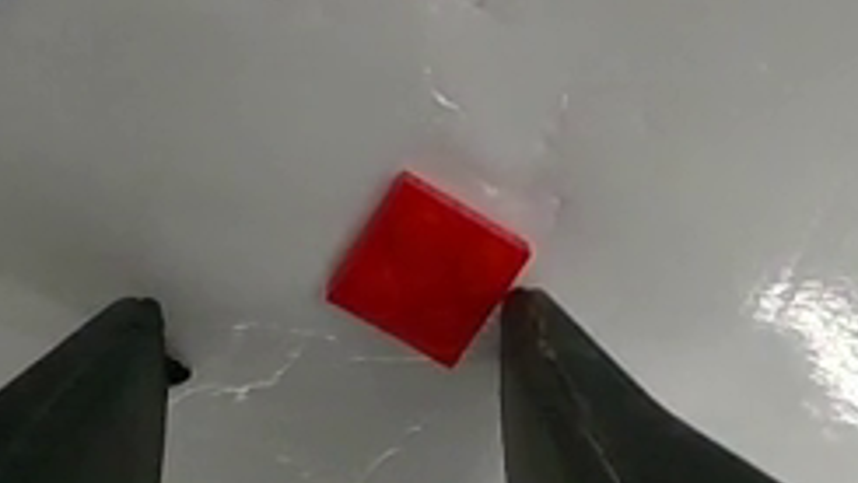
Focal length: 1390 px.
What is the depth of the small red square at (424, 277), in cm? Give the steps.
Real span: about 1.6 cm
Endpoints: (392, 333), (464, 209)
Apparent span = sqrt((464 - 392)^2 + (333 - 209)^2) = 143 px
Distance from the camera = focal length * real span / apparent span = 1390 * 1.6 / 143 = 15.6 cm
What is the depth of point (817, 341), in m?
0.15
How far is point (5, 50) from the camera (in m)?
0.15
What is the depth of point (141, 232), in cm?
15.2
